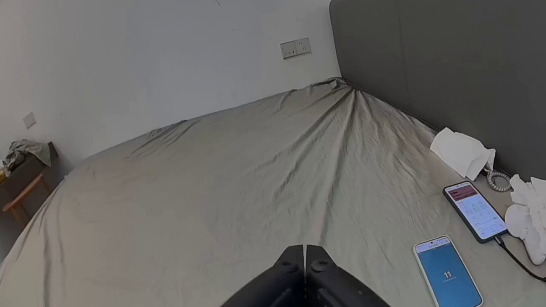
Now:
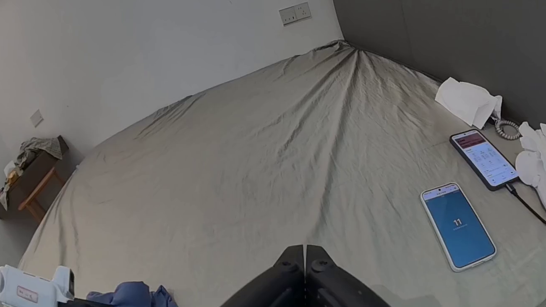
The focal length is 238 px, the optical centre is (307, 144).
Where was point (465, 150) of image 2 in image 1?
[457, 203]
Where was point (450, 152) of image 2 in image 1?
[443, 204]
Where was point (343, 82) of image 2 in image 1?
[339, 124]
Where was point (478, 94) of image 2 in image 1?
[472, 146]
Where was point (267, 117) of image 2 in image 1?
[263, 155]
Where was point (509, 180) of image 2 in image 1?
[498, 233]
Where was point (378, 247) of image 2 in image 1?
hidden
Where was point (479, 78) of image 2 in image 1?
[474, 128]
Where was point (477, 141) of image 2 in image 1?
[469, 194]
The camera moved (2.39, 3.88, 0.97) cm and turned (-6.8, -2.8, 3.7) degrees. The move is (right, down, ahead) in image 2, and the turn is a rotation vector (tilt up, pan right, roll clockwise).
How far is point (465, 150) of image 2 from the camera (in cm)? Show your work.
In image 1: (457, 203)
Lens distortion: too large to triangulate
Depth by eye ≈ 41.0 cm
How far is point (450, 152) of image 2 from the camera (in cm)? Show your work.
In image 1: (443, 204)
Lens distortion: too large to triangulate
Depth by eye ≈ 42.7 cm
